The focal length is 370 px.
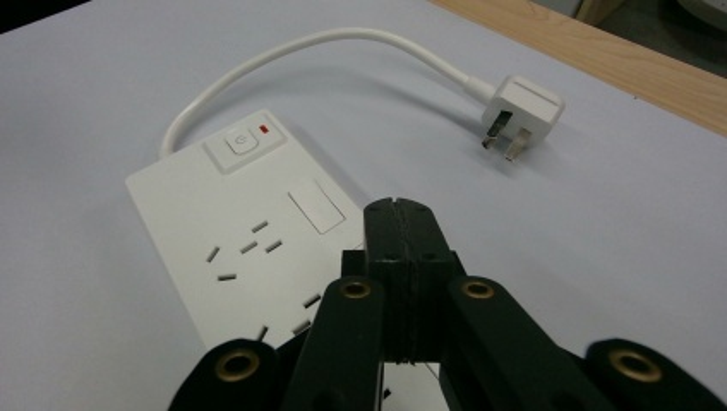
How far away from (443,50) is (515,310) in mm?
258

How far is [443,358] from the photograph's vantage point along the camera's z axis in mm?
78

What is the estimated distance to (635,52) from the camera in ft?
0.998

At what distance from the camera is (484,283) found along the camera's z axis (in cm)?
7.3

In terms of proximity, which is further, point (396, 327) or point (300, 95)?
point (300, 95)

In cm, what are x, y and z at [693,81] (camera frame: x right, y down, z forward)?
(25.1, -9.4, 28.1)

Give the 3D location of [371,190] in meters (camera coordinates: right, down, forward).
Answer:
(0.005, -0.008, 0.209)

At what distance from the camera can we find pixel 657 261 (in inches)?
7.06

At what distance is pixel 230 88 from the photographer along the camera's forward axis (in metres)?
0.266

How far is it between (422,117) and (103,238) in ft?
0.648

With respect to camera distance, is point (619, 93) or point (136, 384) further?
point (619, 93)

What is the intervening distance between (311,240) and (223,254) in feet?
0.127

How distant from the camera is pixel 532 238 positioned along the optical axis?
18.8cm

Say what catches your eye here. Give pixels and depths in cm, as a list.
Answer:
- strip (232, 232): 16.9 cm
- switch (240, 142): 19.7 cm

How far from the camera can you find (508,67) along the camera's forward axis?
10.50 inches

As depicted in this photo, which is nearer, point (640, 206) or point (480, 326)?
point (480, 326)

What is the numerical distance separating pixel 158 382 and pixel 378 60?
23.9cm

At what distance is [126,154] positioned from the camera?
0.232 meters
